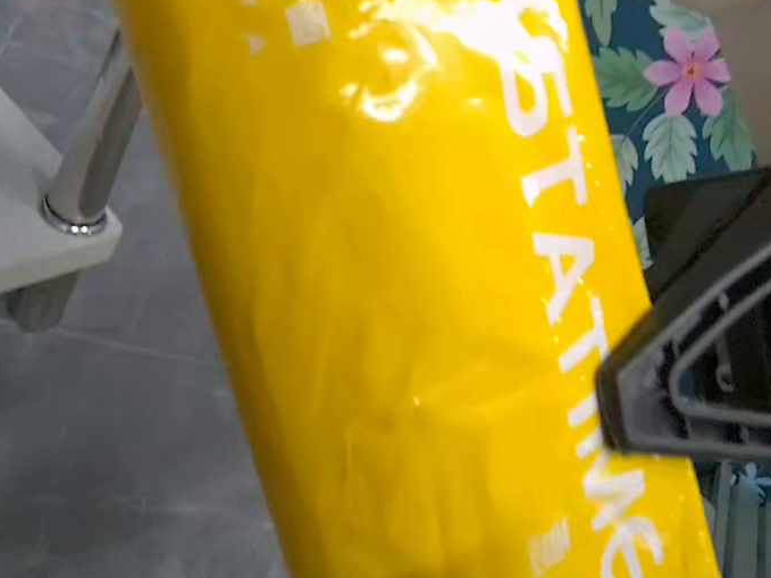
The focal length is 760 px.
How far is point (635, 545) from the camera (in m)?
0.143
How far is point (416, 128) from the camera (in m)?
0.125
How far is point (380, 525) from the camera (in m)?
0.124
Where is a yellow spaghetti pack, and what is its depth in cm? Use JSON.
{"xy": [353, 6], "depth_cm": 12.2}
